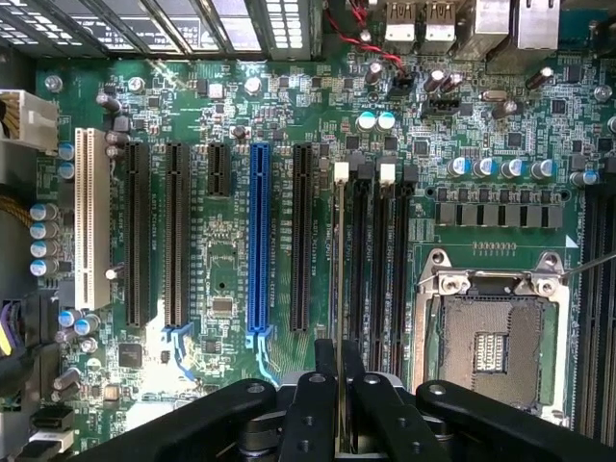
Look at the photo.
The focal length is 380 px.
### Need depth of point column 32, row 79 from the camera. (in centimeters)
18.8

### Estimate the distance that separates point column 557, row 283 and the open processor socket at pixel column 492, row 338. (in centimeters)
4.2

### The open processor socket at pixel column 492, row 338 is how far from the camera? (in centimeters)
18.8

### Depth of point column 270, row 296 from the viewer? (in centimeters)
19.1

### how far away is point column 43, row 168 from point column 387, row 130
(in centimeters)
17.4

